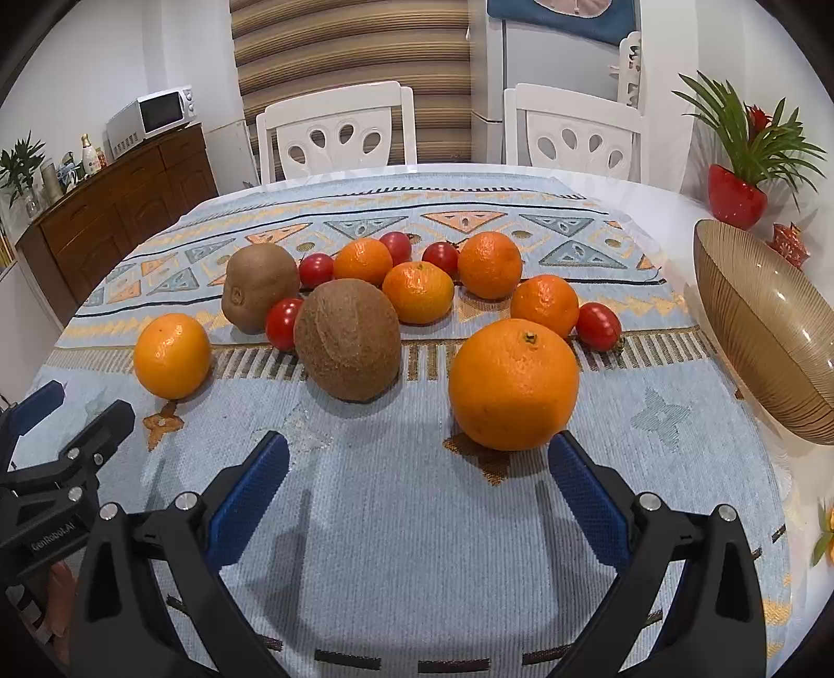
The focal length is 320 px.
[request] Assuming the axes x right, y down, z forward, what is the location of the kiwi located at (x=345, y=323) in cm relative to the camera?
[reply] (-3.2, -0.9, 14.3)
